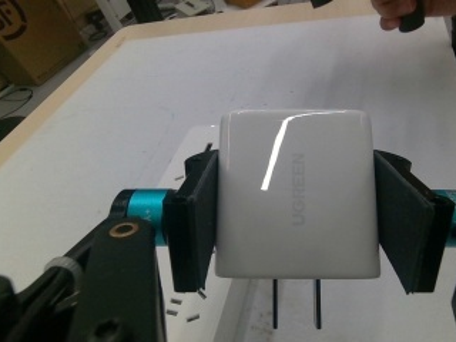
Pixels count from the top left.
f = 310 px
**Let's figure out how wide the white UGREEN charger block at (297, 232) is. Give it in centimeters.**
4.7 centimeters.

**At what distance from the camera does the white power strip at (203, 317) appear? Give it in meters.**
0.174 meters.

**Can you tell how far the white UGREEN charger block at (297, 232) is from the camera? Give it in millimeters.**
92 millimeters.

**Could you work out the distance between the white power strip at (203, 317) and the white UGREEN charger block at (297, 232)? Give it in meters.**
0.113 meters.

